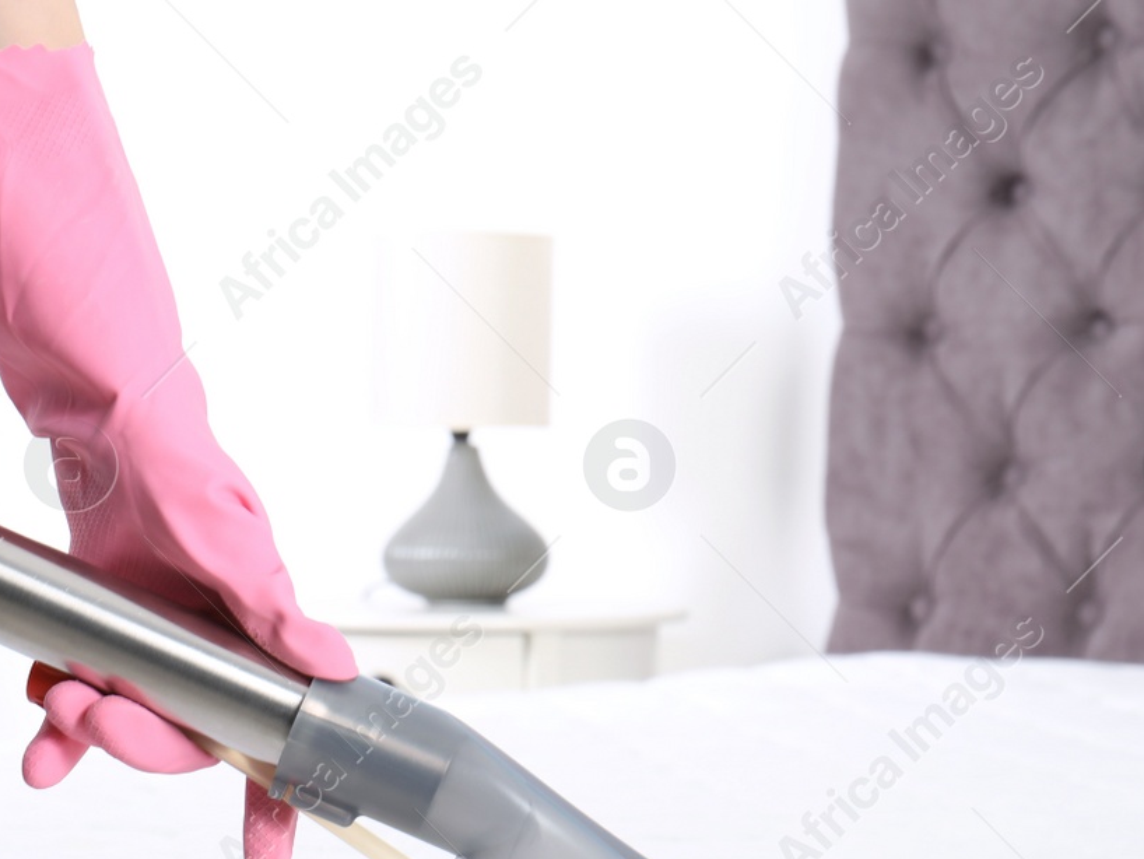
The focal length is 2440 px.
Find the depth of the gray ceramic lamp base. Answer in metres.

2.81 meters

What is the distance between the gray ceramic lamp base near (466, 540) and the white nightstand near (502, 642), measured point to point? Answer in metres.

0.14 meters

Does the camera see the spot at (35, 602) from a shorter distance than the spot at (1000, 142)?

Yes

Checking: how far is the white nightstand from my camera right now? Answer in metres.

2.75 meters

